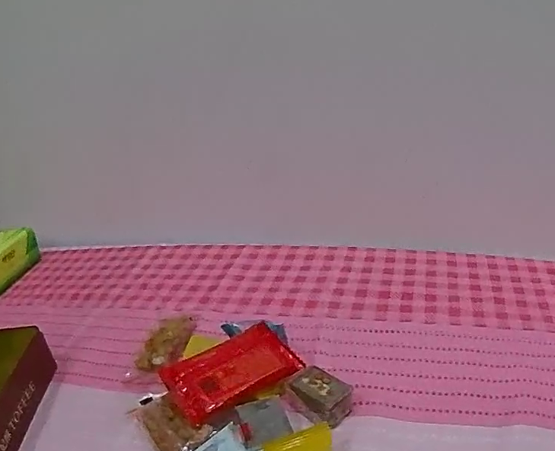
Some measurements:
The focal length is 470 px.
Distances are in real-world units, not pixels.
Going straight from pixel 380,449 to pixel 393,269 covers 27.3 cm.
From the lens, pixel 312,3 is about 51.1 cm away.
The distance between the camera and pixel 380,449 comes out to 31.2 cm.
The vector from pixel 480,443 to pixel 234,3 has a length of 54.1 cm.
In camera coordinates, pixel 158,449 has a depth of 33.8 cm.
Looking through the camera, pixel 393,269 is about 55.2 cm away.
